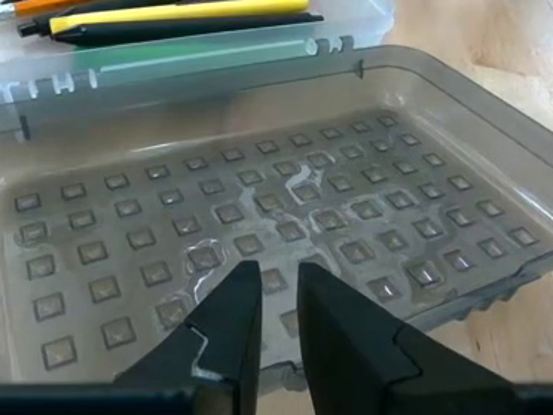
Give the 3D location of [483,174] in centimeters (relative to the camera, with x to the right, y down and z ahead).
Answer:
(9.3, -1.5, 22.4)

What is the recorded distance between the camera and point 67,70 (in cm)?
18.3

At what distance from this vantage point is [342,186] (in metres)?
0.208

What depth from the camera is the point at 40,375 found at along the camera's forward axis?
139 mm

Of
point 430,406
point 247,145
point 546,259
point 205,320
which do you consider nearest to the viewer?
point 430,406

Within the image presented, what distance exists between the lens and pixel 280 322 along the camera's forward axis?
6.27 inches

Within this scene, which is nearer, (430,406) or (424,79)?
(430,406)

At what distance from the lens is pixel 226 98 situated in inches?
8.44

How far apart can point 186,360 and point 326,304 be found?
30 millimetres

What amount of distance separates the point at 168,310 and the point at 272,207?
2.39 inches

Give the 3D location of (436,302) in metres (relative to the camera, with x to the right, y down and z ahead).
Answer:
(0.055, 0.033, 0.172)

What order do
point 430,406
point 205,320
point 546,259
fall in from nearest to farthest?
point 430,406, point 205,320, point 546,259

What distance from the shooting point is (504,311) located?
197 millimetres

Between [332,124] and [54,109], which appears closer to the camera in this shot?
[54,109]

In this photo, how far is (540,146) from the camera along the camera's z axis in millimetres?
212

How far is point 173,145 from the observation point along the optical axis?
0.210 metres

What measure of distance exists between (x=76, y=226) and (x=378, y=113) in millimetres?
156

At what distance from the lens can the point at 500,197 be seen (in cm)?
21.6

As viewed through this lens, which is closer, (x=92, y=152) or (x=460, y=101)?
(x=92, y=152)

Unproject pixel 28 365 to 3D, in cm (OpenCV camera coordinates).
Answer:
(-7.5, 4.8, 14.0)

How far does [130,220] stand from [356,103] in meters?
0.130

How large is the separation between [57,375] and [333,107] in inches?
6.68

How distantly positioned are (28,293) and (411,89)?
7.92 inches
